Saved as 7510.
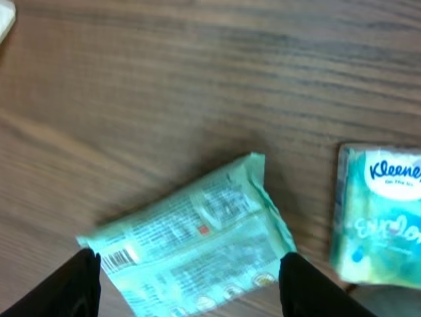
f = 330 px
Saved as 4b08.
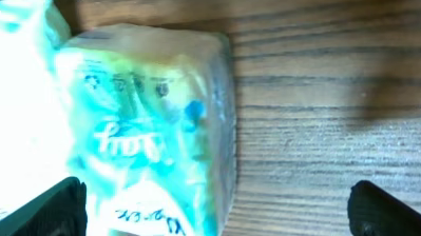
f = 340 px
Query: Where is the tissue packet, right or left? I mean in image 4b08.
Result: left
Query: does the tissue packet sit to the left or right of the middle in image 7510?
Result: right
